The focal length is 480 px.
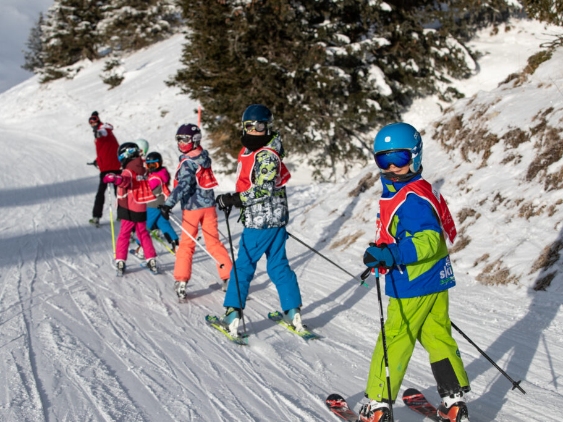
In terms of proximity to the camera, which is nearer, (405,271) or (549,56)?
(405,271)

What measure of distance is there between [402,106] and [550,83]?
259 inches

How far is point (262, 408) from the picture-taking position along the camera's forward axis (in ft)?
10.9

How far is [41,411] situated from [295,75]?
10.9m

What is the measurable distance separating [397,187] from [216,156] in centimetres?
1220

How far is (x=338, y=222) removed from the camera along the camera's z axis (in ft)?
28.2

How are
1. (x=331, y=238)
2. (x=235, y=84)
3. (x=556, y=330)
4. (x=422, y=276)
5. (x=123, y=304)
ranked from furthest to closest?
(x=235, y=84)
(x=331, y=238)
(x=123, y=304)
(x=556, y=330)
(x=422, y=276)

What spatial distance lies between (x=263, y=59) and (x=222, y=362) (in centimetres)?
1002

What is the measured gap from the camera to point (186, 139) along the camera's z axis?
5417mm

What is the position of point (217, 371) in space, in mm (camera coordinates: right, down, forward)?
(-523, 1319, 3889)

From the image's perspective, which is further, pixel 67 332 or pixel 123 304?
pixel 123 304

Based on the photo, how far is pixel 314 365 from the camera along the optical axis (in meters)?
4.06

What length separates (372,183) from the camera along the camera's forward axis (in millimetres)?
8997

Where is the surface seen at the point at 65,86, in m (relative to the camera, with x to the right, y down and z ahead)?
(-16.73, -9.61, 36.33)

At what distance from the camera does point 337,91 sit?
13.6m

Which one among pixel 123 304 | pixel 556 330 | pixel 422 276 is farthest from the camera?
pixel 123 304

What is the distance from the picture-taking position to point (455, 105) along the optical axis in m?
9.63

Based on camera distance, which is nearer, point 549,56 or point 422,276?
point 422,276

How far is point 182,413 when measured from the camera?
3.18 m

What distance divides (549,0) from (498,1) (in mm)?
6854

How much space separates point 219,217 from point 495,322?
23.2ft

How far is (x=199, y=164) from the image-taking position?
5549 mm

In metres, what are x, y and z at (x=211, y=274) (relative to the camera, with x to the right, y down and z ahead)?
(-1.03, 0.94, 6.96)
